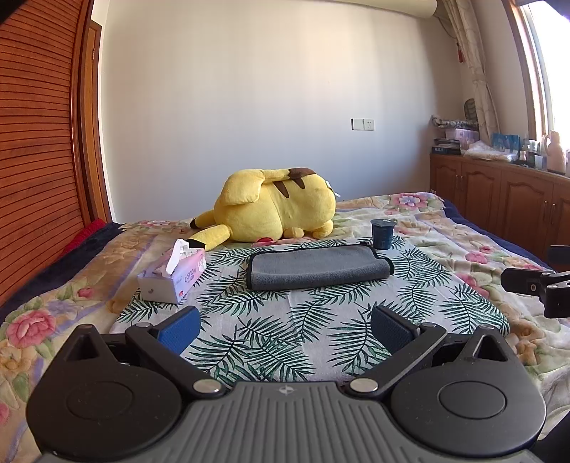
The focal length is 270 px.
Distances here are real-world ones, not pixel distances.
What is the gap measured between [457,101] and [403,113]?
590 mm

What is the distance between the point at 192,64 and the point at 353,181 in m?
1.424

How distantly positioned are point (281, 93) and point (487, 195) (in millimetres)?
1463

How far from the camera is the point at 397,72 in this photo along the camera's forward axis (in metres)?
1.537

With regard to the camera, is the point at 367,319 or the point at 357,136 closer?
the point at 367,319

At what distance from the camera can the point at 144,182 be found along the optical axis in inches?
65.92

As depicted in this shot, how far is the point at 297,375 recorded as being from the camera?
0.286m

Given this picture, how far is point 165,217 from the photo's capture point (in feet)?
5.860

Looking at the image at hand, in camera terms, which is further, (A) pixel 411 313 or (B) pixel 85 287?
(B) pixel 85 287

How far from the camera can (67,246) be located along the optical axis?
24.79 inches

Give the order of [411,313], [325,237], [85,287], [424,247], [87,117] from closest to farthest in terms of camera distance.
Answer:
[411,313] → [85,287] → [424,247] → [325,237] → [87,117]

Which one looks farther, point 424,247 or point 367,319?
point 424,247

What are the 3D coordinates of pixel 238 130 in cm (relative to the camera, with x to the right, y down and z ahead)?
(-32.7, -77.3, 162.6)

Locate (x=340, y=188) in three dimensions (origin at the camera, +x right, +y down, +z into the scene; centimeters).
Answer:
(37.8, -41.6, 183.4)

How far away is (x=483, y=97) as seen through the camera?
1.240 metres

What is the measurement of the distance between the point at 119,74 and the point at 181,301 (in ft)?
6.304

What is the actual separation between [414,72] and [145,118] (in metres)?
2.018

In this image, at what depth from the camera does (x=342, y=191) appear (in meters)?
1.842

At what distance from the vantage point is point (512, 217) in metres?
1.041

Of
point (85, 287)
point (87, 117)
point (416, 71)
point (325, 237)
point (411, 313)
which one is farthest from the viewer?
point (416, 71)

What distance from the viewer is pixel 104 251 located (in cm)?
66.8

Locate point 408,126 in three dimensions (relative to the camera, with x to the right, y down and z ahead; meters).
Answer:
(0.903, -0.904, 1.694)

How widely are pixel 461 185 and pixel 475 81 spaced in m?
0.813
